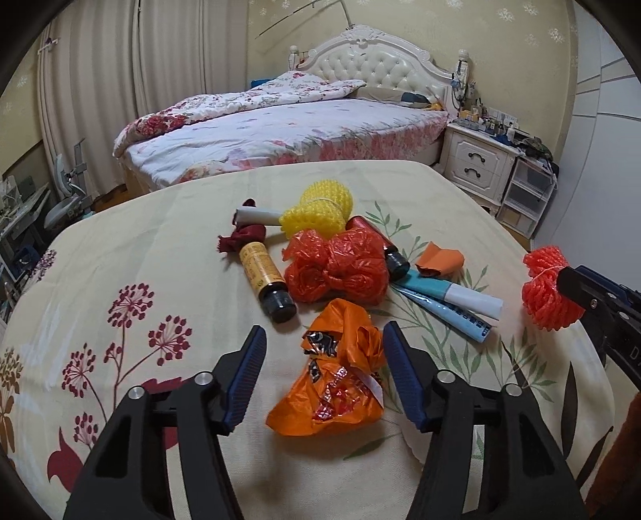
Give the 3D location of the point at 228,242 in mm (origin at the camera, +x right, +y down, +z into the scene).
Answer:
(-84, -24, 206)

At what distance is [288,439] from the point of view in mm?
112

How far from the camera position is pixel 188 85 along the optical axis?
1.778m

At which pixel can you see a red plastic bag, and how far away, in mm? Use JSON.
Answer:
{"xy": [336, 268], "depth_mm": 163}

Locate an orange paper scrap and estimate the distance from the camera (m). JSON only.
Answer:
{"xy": [438, 260], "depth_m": 0.200}

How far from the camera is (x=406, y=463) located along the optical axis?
3.92 inches

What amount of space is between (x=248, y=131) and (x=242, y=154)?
212 mm

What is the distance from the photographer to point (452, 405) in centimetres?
6.0

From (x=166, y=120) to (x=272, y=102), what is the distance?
61.0cm

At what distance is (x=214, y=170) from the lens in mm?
372

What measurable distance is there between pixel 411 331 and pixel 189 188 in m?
0.361

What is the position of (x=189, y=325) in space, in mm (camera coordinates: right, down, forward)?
(-102, 43, 164)

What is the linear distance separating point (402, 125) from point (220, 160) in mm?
852

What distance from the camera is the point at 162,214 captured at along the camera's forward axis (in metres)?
0.280

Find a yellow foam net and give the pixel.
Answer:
[316, 208]

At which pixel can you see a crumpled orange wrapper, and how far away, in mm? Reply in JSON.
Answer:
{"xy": [332, 384], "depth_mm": 109}

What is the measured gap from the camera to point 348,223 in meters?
0.224

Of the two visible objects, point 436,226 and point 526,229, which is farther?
point 526,229

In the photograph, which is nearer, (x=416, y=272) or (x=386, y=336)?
(x=386, y=336)

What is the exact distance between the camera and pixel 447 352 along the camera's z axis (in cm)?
15.0

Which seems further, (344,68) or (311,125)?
(344,68)

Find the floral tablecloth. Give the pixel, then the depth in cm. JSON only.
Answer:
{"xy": [119, 248], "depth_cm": 23.0}
